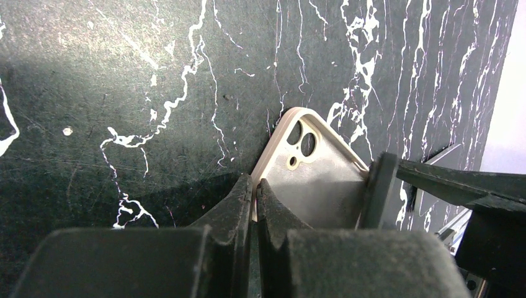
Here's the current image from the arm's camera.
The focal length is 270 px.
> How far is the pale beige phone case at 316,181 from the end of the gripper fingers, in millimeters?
Something like 65 mm.
